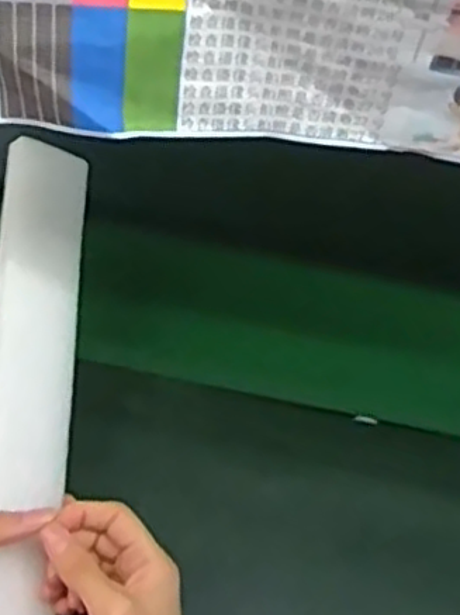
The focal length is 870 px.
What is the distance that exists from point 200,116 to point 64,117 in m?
0.062

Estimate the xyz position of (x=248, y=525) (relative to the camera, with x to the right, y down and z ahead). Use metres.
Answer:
(0.011, 0.132, 0.553)

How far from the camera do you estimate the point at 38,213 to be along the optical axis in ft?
1.779

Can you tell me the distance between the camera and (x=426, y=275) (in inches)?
28.03

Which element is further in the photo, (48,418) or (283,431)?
(283,431)

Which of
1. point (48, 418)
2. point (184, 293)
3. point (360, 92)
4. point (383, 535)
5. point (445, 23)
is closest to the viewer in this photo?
point (445, 23)

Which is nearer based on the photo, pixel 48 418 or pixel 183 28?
pixel 183 28

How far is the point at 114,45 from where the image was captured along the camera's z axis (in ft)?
1.182

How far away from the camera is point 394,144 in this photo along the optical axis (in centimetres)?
40.9

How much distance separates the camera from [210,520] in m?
0.551

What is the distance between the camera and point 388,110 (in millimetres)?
395

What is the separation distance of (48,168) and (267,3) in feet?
0.794

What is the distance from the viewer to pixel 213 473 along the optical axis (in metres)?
0.571

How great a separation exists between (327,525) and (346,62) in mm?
302

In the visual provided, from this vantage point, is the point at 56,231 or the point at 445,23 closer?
the point at 445,23

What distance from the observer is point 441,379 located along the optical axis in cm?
64.6

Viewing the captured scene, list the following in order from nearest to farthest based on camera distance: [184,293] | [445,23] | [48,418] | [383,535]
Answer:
[445,23] → [48,418] → [383,535] → [184,293]

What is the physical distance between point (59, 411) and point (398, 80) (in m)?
0.267

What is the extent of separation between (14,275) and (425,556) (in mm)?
296

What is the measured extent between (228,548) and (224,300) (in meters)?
0.194

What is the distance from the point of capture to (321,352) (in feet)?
2.140

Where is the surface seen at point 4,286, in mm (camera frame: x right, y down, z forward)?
(-134, -13, 516)

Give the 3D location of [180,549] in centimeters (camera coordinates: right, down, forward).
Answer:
(-3.0, 14.4, 53.9)
